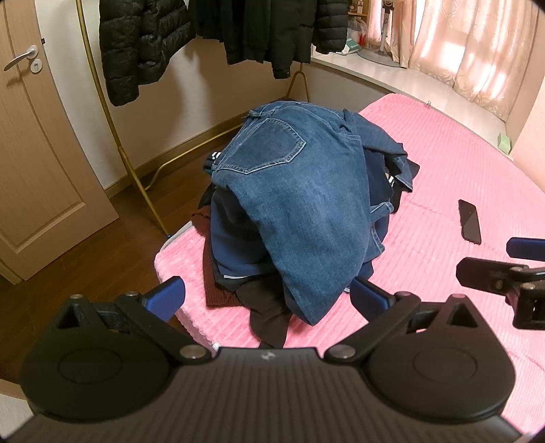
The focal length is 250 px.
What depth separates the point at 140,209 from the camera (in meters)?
1.402

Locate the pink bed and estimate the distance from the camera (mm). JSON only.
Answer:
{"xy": [460, 170], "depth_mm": 754}

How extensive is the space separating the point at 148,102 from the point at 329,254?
4.541 feet

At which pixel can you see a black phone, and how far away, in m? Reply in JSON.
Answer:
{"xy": [469, 222], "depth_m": 0.607}

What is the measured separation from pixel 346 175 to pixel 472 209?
1.846ft

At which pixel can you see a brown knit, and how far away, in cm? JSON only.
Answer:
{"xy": [218, 293], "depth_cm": 49.0}

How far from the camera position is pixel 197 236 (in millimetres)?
582

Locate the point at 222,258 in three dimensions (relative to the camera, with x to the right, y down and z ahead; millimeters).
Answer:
(-96, 76, 483)

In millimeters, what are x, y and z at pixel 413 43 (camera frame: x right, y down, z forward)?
(1159, -1436, 1449)

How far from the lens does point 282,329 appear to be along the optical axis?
0.442 metres

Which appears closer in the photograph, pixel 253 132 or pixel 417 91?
pixel 253 132

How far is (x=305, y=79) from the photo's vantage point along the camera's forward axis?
5.489 ft

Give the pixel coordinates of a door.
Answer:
(37,136)

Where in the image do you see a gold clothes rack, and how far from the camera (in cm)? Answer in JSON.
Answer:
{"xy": [108, 116], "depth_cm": 89.9}

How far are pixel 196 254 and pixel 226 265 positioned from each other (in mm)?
113

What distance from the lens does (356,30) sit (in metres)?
1.559

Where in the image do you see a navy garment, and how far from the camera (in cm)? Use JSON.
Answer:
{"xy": [228, 245], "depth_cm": 48.0}

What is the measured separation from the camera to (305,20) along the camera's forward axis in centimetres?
79.9

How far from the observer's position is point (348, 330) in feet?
1.419

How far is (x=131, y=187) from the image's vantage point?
148.7 centimetres

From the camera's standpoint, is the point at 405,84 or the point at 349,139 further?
the point at 405,84

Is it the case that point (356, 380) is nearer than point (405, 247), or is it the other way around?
point (356, 380)

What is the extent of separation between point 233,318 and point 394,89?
1.547 m
